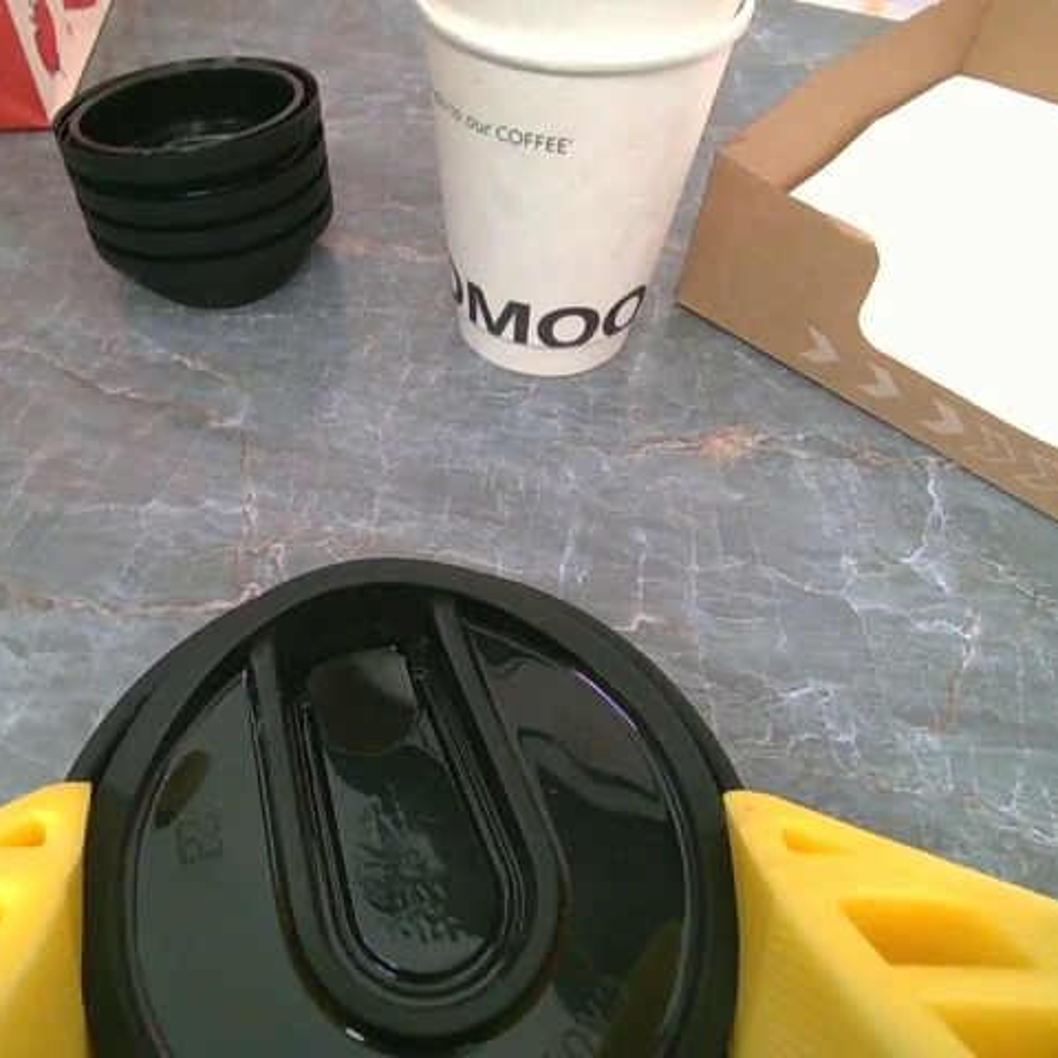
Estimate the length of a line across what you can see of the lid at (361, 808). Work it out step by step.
Actual size ≈ 6.4 cm
Opposite edges: (93, 808), (721, 808)
Size in pixels = 721 − 93 = 628 px
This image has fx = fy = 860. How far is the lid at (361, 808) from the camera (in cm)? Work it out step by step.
Depth = focal length × actual size ÷ size in pixels = 860 × 6.4 ÷ 628 = 8.8 cm
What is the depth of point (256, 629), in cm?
10.0
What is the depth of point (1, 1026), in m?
0.067
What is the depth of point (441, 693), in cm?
10.2
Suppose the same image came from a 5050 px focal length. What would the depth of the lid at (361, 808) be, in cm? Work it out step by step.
Depth = focal length × actual size ÷ size in pixels = 5050 × 6.4 ÷ 628 = 51.5 cm
